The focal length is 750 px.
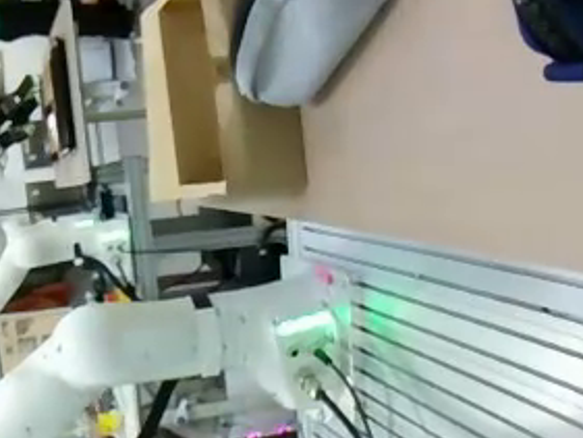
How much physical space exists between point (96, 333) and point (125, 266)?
1617mm

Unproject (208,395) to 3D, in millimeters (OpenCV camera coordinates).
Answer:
(-296, 642, 2695)

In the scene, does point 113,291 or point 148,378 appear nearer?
point 148,378

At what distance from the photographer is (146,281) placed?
249.6cm

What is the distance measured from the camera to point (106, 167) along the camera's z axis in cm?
279.5

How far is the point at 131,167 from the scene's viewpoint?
2537 mm

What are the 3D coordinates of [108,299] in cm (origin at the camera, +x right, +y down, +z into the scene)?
(-63.8, 28.1, 259.0)

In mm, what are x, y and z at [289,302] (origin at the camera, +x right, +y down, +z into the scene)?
(-2, 114, 1040)

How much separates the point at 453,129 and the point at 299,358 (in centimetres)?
56.6

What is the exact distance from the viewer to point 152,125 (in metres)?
0.995

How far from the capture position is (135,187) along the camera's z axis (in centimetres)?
250.4

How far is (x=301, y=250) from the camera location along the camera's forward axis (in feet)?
3.789

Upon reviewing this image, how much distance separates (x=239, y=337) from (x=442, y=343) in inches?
12.11

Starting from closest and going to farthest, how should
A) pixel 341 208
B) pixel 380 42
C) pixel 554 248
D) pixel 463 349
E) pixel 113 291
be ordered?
pixel 554 248, pixel 380 42, pixel 341 208, pixel 463 349, pixel 113 291

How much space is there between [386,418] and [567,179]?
1.938ft

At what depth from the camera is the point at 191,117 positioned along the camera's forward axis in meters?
0.899

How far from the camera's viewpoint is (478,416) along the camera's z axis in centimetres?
75.6

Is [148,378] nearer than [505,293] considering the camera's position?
No

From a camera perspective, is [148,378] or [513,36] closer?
[513,36]

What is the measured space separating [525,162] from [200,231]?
2.221m

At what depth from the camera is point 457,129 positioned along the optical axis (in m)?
0.509

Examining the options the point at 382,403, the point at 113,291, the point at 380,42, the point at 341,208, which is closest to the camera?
the point at 380,42
